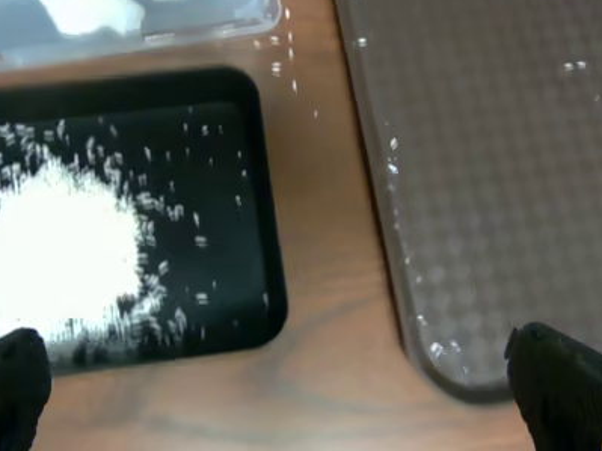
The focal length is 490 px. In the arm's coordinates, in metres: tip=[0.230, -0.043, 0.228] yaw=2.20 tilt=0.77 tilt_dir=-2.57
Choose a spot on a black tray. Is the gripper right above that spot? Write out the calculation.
Black tray: pixel (148, 104)
Going straight down, the gripper lands at: (252, 343)
Gap right in the picture ≈ -0.079 m
Gap up in the picture ≈ 0.165 m
Picture right, in the arm's axes = (cos(yaw), sin(yaw)) = (cos(2.20), sin(2.20)) = (-0.589, 0.808)
Picture up, in the arm's axes = (-sin(yaw), cos(yaw)) = (-0.808, -0.589)
Move = gap right · picture right + gap up · picture up = -0.079 · (-0.589, 0.808) + 0.165 · (-0.808, -0.589) = (-0.087, -0.161) m
Target = tip + move = (0.230, -0.043) + (-0.087, -0.161) = (0.143, -0.204) m
Length of the move = √((-0.087)² + (-0.161)²) = 0.183 m
Lined up (within 0.02 m)? 0.183 ≥ 0.02, so no
